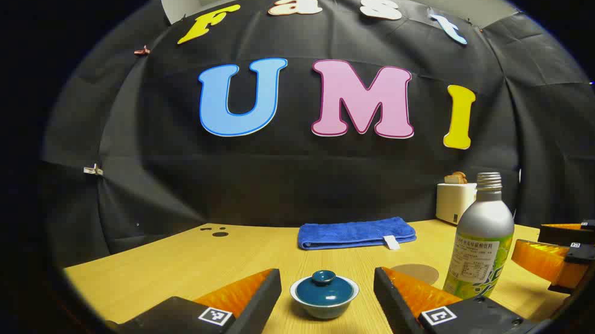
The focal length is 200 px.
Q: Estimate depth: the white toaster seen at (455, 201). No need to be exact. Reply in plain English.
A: The camera is separated from the white toaster seen at (455, 201) by 493mm.
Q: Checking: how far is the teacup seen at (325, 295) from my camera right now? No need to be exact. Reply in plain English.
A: In camera coordinates, the teacup seen at (325, 295) has a depth of 165mm.
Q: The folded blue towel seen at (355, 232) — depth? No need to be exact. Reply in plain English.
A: The estimated depth of the folded blue towel seen at (355, 232) from the camera is 510mm.
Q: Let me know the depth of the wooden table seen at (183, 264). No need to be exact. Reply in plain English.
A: The camera sees the wooden table seen at (183, 264) at a depth of 324mm.
